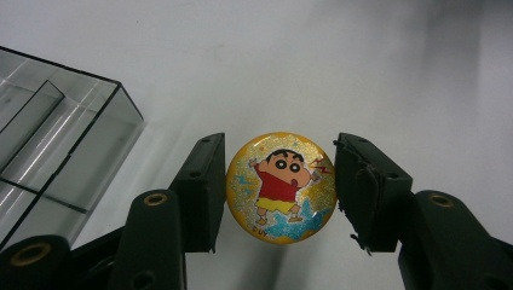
The round badge near (280,177) lies at roughly nine centimetres from the camera.
The breadth of the round badge near (280,177) is about four centimetres.
